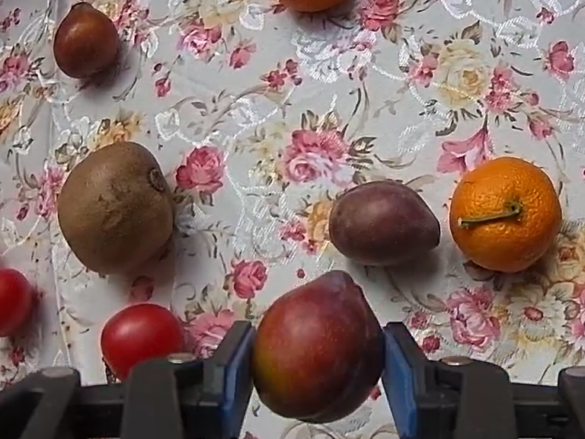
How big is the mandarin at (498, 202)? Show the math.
Real size: about 4.2 cm
Opposite edges: (480, 165), (529, 264)
Size in pixels = sqrt((529 - 480)^2 + (264 - 165)^2) = 110 px
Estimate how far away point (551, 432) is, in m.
0.08
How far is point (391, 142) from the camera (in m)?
0.24
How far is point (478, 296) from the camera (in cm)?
22.3
